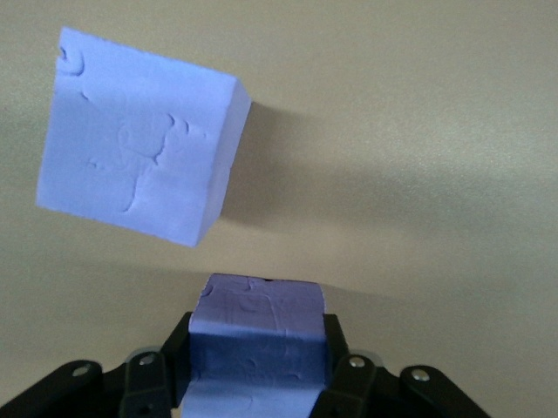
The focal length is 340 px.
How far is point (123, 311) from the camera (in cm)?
18.8
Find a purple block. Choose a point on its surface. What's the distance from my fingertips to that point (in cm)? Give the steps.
Where the fingertips would meet: pixel (260, 340), depth ≈ 16.4 cm
Purple block: pixel (146, 125), depth ≈ 11.2 cm
Forward = object depth − fingertip depth = 11.2 − 16.4 = -5.2 cm
Right of the fingertips ≈ -3.5 cm
Down from the fingertips ≈ -9.1 cm
Distance = √(forward² + right² + down²) = √((-5.2)² + (-3.5)² + (-9.1)²) = 11.0 cm
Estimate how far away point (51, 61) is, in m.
0.165
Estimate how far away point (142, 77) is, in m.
0.109
